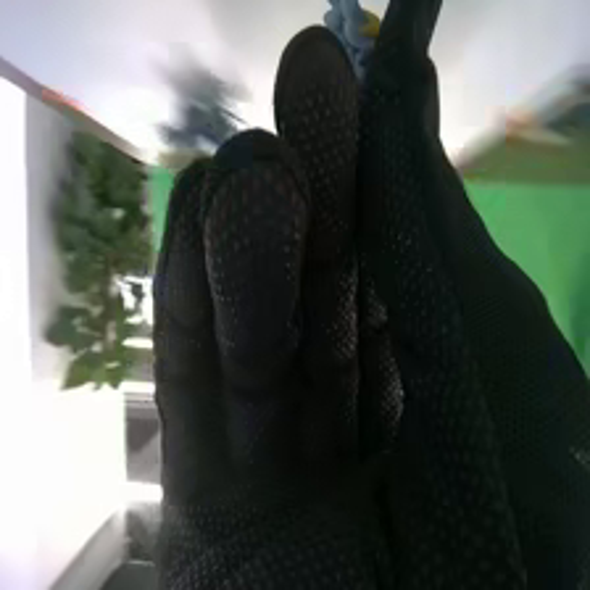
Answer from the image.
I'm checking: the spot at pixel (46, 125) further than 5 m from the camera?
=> no
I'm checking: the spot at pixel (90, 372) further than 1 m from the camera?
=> yes
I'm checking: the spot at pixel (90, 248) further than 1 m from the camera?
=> yes
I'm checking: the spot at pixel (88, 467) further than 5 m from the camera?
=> no
